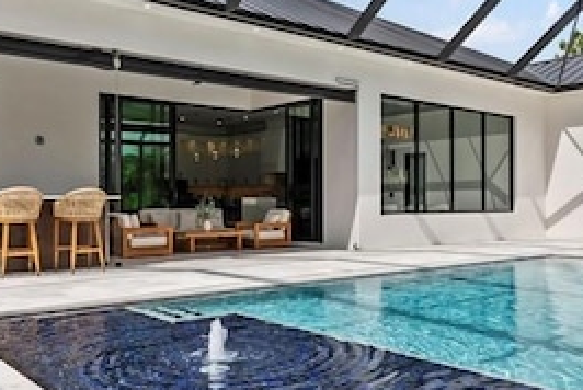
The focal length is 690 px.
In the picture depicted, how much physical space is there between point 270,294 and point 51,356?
9.54 feet

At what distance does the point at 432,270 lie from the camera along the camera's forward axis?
342 inches

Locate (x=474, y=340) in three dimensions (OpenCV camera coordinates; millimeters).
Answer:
(1315, 1042, 4819)

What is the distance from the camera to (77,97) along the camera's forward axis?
11160mm

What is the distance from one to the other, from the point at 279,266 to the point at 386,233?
339 centimetres

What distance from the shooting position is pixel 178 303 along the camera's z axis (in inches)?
251

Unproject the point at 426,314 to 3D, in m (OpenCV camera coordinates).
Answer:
(1.18, 1.04, 5.89)

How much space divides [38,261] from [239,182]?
24.4 ft

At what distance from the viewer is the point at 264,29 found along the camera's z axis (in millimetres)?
9954

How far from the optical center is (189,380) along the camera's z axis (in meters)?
3.84

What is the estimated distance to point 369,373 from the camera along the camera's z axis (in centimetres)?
388

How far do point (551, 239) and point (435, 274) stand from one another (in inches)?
267

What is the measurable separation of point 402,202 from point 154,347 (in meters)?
8.38

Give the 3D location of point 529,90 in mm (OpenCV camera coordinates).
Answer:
(5095, -2214, 14362)

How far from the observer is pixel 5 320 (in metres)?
5.42

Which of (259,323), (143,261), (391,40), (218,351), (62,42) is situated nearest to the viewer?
(218,351)

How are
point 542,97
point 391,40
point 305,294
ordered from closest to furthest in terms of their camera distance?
point 305,294 → point 391,40 → point 542,97

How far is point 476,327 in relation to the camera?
5.30m

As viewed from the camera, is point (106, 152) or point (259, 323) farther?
point (106, 152)

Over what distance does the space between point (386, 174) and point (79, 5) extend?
5.82 metres

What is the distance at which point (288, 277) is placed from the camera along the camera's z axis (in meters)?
7.92

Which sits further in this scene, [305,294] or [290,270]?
[290,270]

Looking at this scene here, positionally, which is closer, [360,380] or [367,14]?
[360,380]
